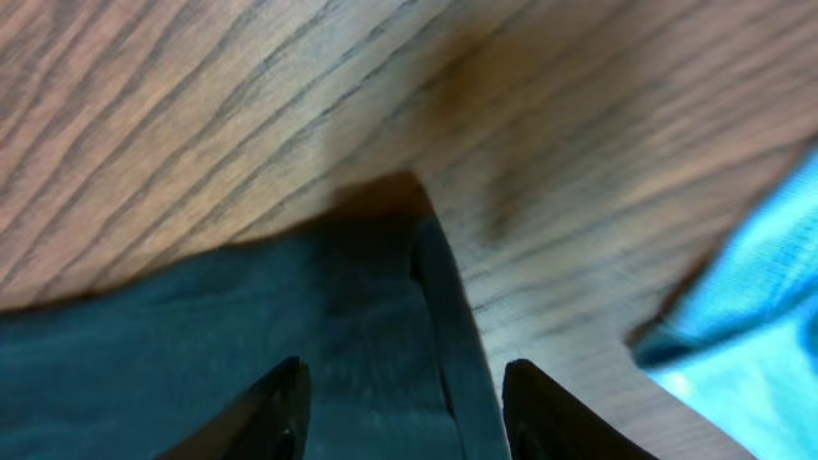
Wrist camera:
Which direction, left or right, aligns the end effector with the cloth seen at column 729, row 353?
right
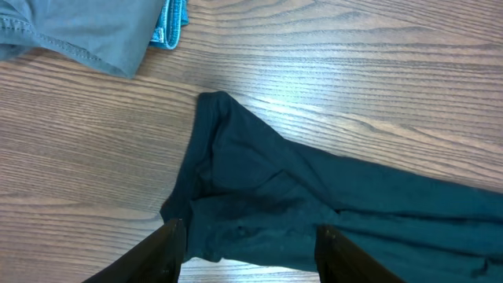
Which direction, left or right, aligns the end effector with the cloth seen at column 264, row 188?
right
